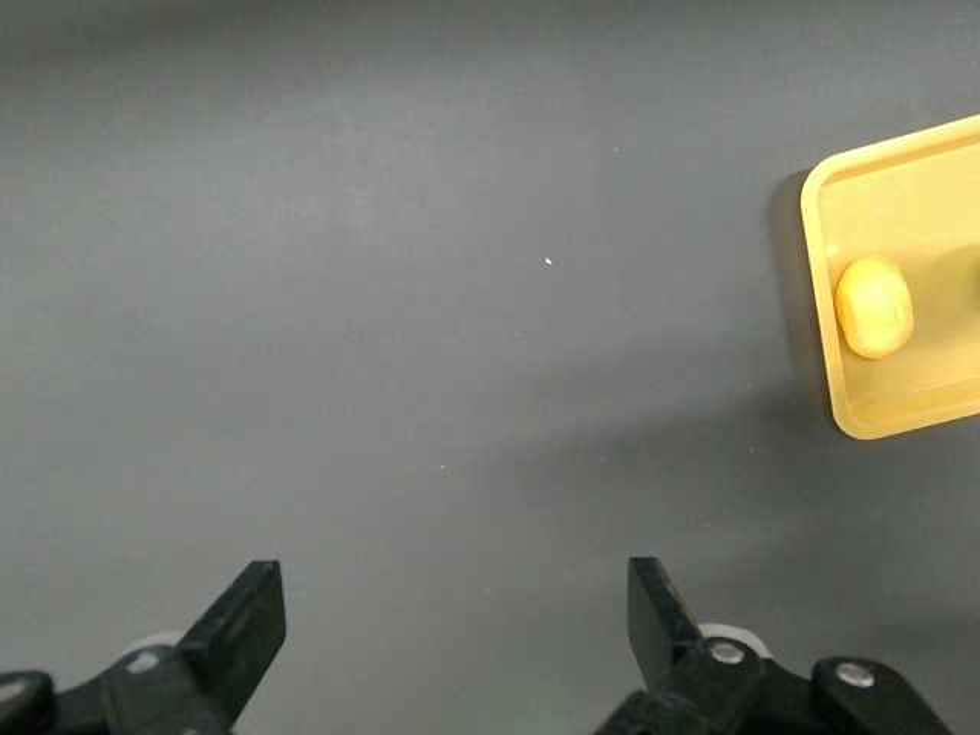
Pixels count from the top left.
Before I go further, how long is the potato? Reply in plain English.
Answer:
The longest measurement of the potato is around 90 mm.
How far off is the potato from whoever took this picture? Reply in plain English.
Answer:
The potato appears at a camera distance of 515 mm.
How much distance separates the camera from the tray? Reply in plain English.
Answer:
The distance between the lens and the tray is 566 mm.
